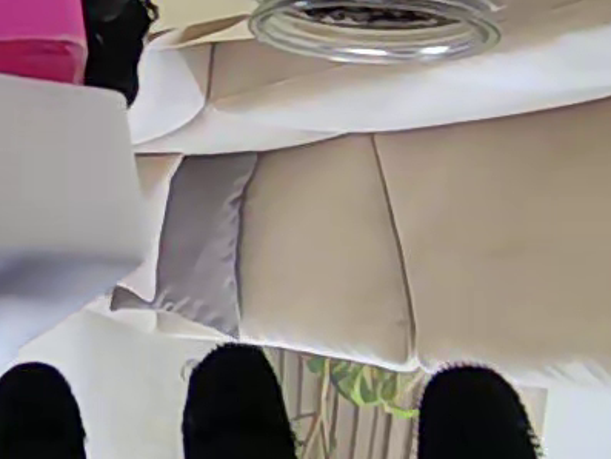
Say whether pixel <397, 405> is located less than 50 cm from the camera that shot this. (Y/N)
N
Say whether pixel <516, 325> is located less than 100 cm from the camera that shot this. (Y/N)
Y
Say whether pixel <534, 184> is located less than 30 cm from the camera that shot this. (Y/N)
N
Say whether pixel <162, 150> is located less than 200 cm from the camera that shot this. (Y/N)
Y
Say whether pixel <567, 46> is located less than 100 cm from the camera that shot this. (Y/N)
Y
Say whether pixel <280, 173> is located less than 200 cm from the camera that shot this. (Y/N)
Y
